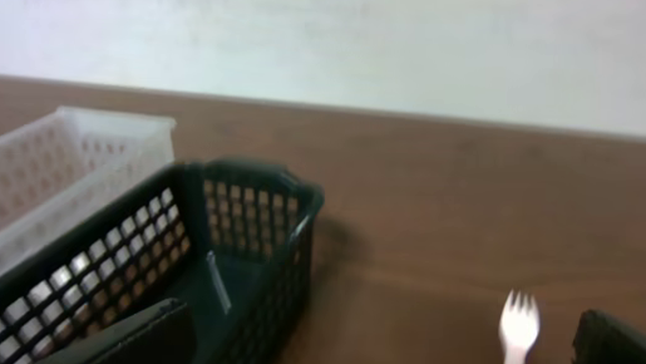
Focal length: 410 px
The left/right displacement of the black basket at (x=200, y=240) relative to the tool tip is fifteen centimetres left.
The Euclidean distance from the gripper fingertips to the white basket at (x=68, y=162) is forty centimetres.
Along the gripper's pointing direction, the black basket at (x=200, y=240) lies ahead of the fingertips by twenty-one centimetres.
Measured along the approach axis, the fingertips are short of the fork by seventeen centimetres.
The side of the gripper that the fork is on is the right.
